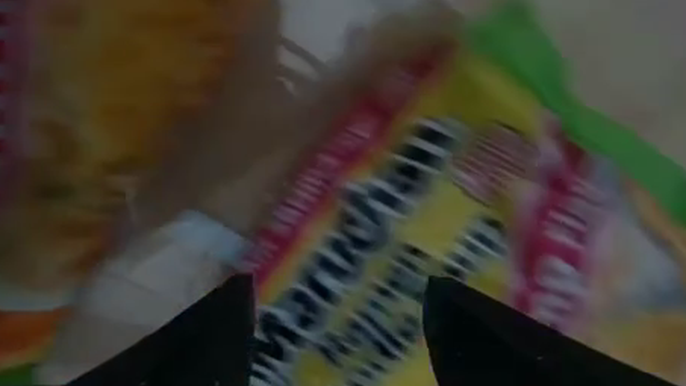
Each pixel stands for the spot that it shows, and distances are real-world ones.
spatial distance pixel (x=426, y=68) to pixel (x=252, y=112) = 0.051 m
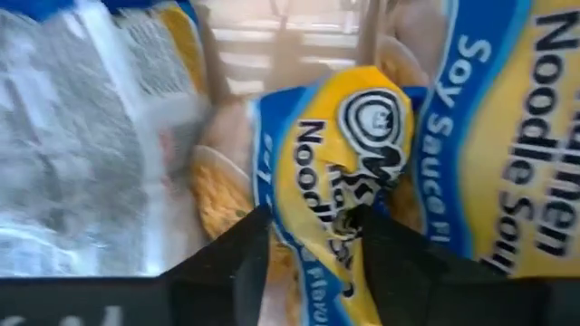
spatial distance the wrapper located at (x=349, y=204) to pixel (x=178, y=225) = 0.062 m
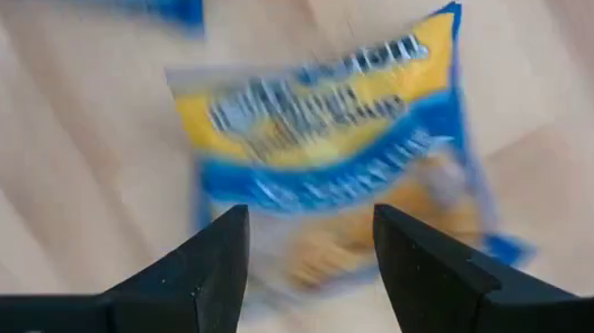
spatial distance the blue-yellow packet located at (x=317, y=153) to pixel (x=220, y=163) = 0.040 m
